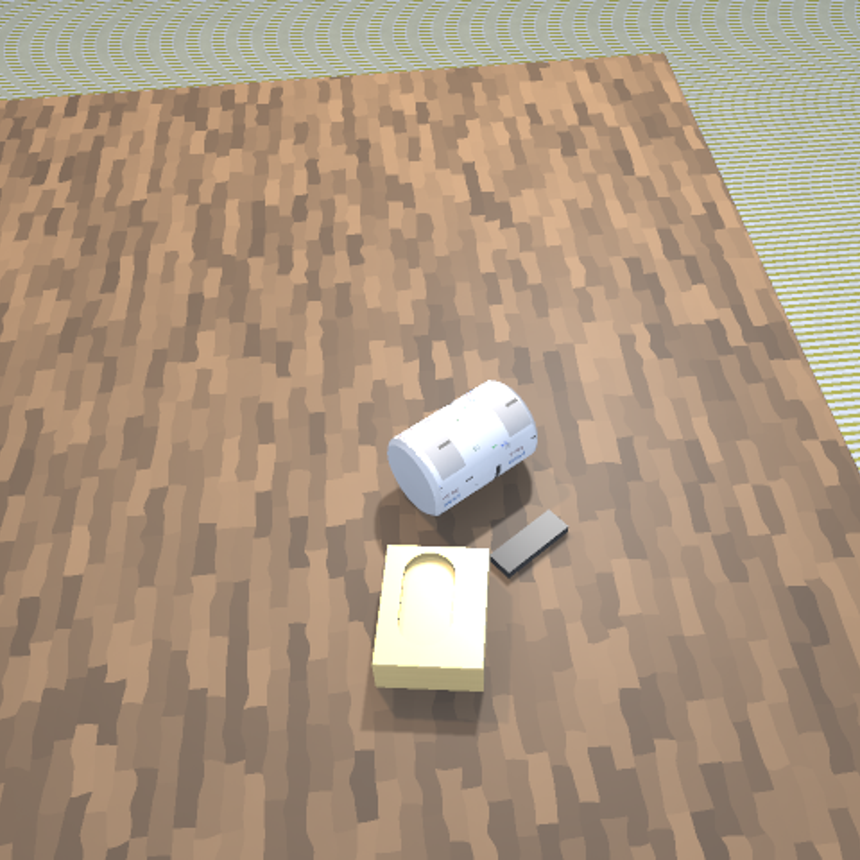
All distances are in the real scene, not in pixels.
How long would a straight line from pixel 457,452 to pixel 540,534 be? roughly 9.7 cm
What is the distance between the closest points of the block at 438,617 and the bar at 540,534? roughly 0.8 cm
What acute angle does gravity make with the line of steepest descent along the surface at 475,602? roughly 90°
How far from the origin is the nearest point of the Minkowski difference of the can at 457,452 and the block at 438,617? roughly 3.9 cm
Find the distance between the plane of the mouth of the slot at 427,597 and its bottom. roughly 0.7 cm
